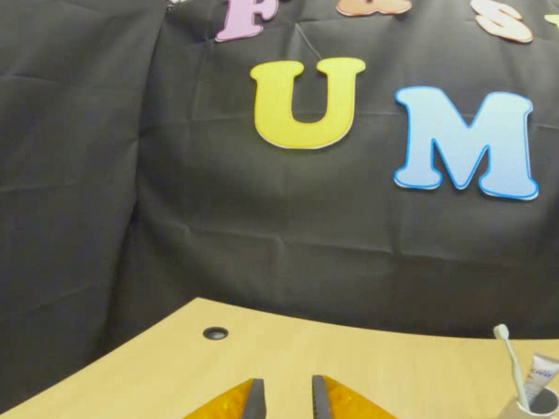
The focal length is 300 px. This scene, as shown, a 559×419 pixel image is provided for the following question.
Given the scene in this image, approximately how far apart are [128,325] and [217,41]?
4.745 ft

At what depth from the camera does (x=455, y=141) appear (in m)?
0.74

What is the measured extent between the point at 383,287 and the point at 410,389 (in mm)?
407

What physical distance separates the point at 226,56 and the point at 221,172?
1.867ft

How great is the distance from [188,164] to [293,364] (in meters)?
0.84

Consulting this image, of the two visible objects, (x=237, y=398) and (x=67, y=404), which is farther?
(x=67, y=404)

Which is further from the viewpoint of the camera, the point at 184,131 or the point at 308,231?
the point at 184,131

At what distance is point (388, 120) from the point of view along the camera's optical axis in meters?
0.83

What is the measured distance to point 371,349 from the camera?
1.906 ft

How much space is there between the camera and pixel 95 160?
96.8cm

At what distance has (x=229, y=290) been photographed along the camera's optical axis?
0.96 metres

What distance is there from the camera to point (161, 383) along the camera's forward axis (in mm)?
428

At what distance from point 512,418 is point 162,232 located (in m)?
1.18

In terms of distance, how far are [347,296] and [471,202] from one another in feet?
1.60

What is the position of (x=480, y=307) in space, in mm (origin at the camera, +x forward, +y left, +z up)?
(691, -596, -310)

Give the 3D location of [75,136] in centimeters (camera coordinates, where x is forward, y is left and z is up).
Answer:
(87.4, 73.4, 32.9)

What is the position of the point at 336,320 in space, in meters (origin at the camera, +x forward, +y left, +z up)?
(0.838, -0.175, -0.383)

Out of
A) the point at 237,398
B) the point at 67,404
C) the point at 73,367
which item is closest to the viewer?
the point at 237,398

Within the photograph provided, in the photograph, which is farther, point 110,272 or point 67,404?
point 110,272

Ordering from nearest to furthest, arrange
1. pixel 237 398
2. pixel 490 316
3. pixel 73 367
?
pixel 237 398 < pixel 490 316 < pixel 73 367

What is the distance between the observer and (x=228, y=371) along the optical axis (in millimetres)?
492

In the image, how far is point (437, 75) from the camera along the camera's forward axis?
0.76 metres

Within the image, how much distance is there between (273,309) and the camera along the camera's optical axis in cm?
90.6
